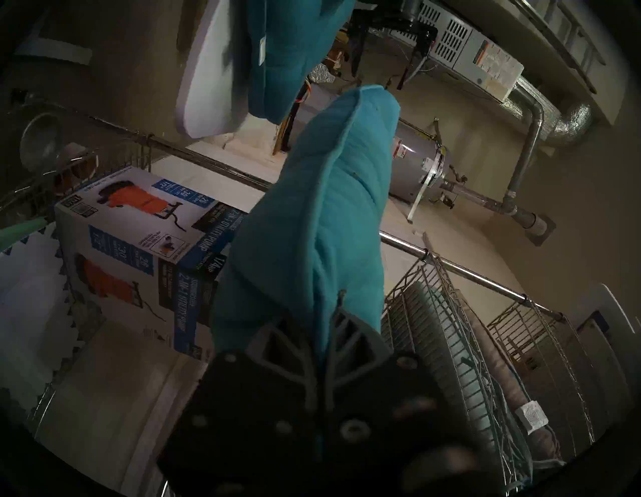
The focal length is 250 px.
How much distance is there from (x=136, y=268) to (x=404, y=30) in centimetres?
57.1

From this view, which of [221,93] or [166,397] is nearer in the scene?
[221,93]

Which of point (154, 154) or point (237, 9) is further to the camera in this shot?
point (154, 154)

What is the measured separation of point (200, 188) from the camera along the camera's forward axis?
4.493 feet

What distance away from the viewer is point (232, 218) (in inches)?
18.07

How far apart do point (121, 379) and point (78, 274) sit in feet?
1.09

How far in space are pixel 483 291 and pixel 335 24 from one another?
1921 millimetres

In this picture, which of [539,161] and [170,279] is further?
[539,161]

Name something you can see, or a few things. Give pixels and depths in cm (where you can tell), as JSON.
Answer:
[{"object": "white-and-blue cardboard utility pump box", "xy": [139, 242], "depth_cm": 32.8}, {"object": "cushion", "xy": [325, 207]}]

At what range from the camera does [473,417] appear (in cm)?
31.3

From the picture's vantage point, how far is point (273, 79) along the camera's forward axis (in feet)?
1.29

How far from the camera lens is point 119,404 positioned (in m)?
0.48

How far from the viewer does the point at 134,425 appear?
0.46 metres

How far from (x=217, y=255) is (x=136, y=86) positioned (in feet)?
3.90

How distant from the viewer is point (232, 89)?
406 millimetres

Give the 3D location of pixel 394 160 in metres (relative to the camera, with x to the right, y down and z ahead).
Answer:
(0.664, -0.700, 2.040)

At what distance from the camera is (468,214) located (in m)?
2.80

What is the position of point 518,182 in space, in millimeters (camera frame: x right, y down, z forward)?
(1729, -509, 1859)
